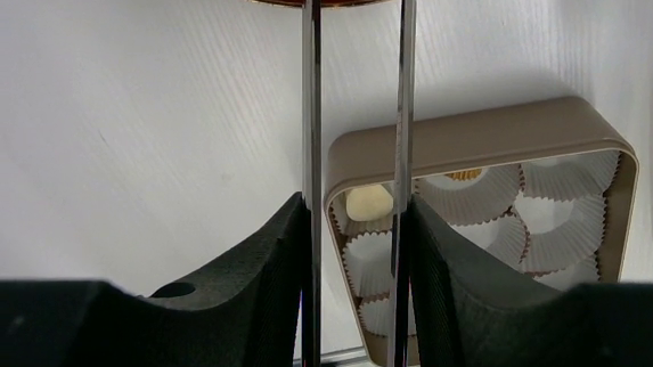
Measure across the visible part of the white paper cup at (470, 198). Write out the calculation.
Physical span ≈ 3.2 cm
Opposite edges: (468, 181), (474, 224)
Apparent span = √((474 - 468)² + (224 - 181)²) = 43 px
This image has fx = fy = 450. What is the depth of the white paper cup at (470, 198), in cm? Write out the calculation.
Distance = focal length × physical span / apparent span = 450 × 3.2 / 43 = 33.5 cm
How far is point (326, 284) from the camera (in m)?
0.38
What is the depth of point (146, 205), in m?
0.33
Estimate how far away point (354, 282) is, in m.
0.33
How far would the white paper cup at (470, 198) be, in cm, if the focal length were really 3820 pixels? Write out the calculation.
Distance = focal length × physical span / apparent span = 3820 × 3.2 / 43 = 284.3 cm
